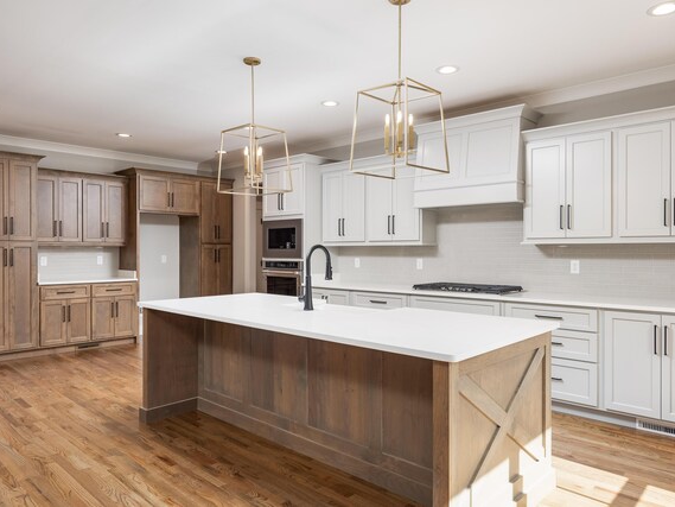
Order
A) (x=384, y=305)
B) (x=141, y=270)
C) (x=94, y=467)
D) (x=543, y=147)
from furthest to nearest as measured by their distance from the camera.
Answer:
(x=141, y=270)
(x=384, y=305)
(x=543, y=147)
(x=94, y=467)

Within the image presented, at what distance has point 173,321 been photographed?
3.73 m

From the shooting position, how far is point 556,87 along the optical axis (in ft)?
13.7

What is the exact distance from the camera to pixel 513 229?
4.58 m

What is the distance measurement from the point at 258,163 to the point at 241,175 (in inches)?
178

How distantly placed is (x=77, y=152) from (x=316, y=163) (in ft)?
10.6

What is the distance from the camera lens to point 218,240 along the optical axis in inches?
291

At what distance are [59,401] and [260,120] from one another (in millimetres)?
3202

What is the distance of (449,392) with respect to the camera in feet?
6.12

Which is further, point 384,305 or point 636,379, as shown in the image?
point 384,305

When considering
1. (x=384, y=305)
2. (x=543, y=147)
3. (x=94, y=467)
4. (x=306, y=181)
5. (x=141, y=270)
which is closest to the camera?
(x=94, y=467)

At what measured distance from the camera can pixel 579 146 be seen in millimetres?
3892

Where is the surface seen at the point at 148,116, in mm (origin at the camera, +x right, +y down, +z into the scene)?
(-1935, -1400, 5125)

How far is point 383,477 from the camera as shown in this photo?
2595mm

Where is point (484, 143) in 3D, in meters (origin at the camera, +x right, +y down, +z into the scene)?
(1.28, -0.96, 4.37)

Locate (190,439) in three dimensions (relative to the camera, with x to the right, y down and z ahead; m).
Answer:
(-0.96, 1.21, 3.26)

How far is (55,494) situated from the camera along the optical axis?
2.52 meters

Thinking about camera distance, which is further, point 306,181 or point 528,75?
point 306,181

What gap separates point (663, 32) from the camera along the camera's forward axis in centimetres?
315

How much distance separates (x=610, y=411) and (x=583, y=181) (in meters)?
1.71

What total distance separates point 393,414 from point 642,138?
2.73 m

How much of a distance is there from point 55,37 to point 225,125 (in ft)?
7.64

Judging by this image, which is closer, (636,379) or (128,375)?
(636,379)
